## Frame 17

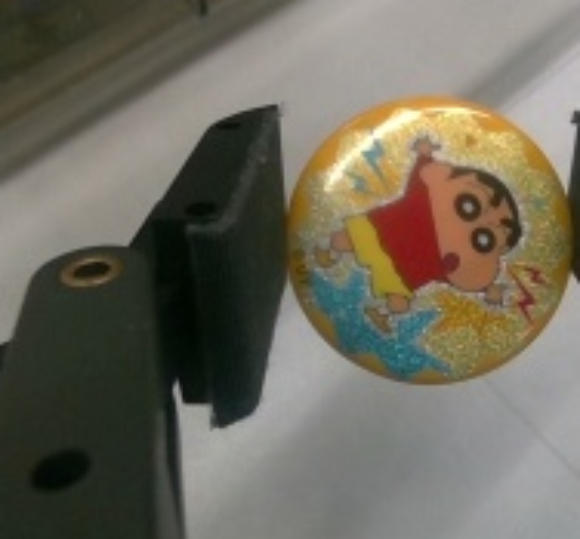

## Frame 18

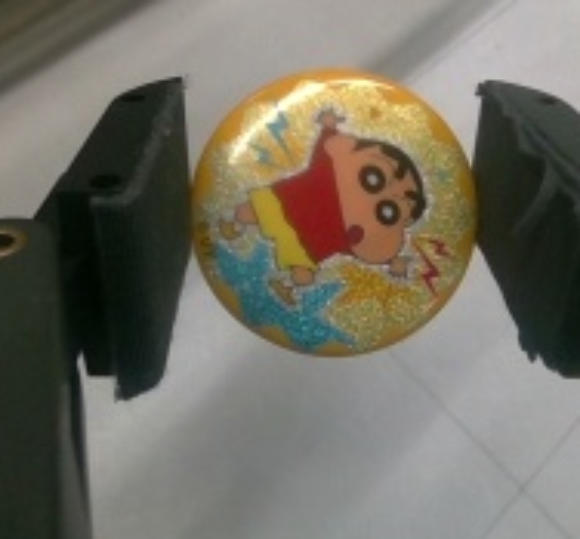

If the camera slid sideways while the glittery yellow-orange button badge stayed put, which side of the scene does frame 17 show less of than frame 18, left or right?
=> right
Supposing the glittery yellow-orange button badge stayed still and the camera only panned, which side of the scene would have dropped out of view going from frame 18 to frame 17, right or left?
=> right
